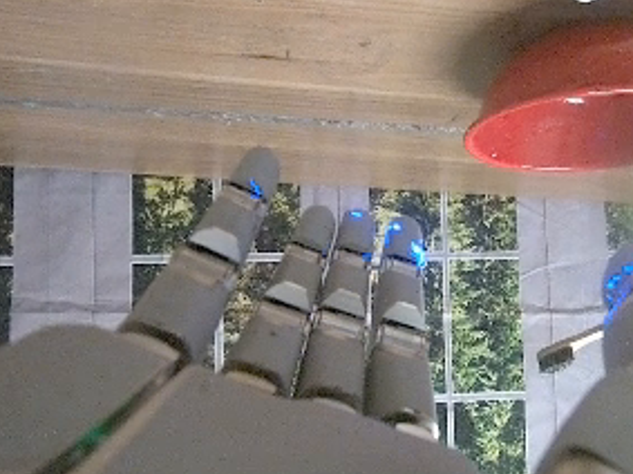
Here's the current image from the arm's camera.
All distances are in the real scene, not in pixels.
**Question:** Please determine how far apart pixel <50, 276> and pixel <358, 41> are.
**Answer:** Straight line: 59 cm.

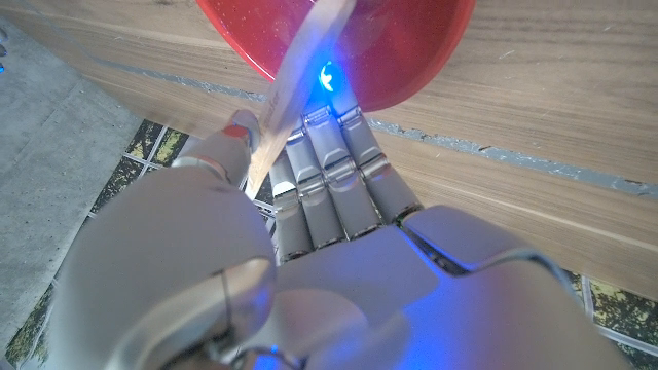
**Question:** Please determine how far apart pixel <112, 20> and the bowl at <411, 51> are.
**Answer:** Straight line: 43 cm.

